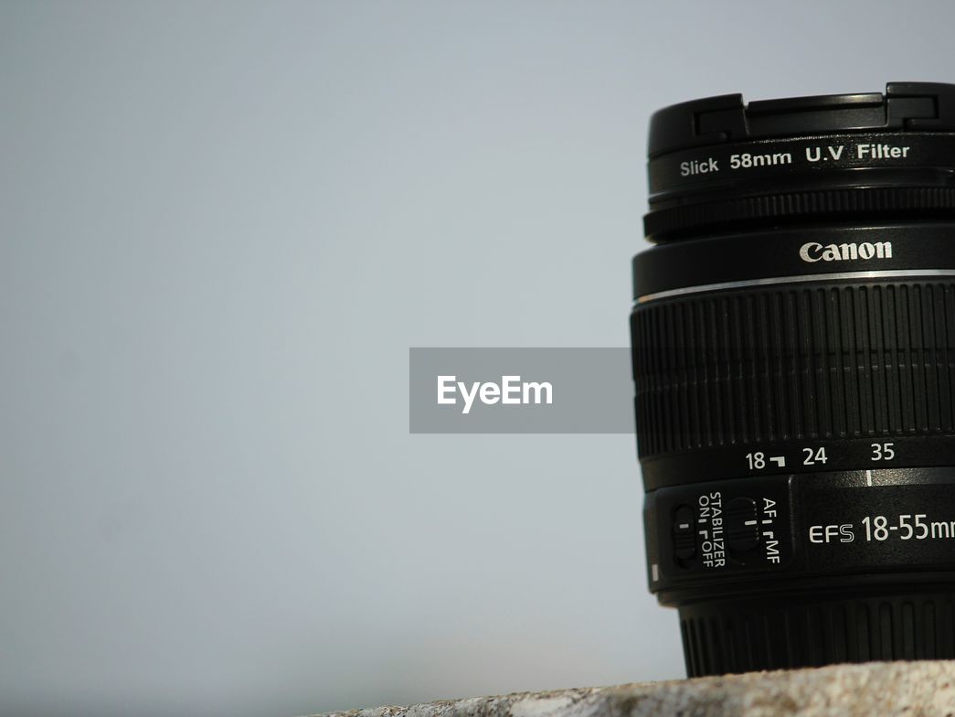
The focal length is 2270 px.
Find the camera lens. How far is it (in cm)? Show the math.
Pixel: (832, 382)
Edges: (818, 96), (851, 658)
Size in the image = √((851 - 818)² + (658 - 96)²) = 563 px
True size ≈ 9.6 cm
Depth = focal length × true size / size in the image = 2270 × 9.6 / 563 = 38.7 cm
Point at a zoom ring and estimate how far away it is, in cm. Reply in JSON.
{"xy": [834, 362], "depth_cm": 38.1}
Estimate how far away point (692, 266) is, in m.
0.395
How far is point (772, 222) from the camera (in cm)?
39.2
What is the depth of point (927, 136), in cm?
39.6
